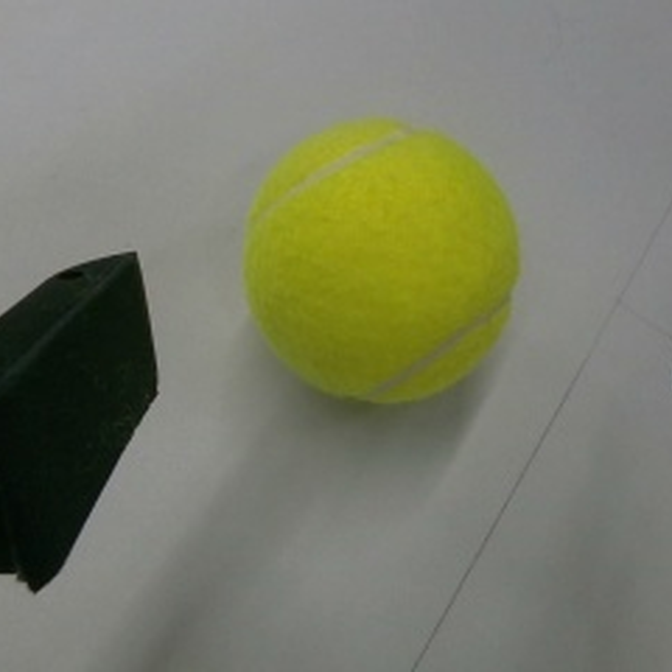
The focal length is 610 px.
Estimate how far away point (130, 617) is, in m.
0.135
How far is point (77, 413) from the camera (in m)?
0.077
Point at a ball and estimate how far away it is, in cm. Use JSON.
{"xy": [382, 261], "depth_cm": 11.7}
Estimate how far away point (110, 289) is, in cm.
8.5
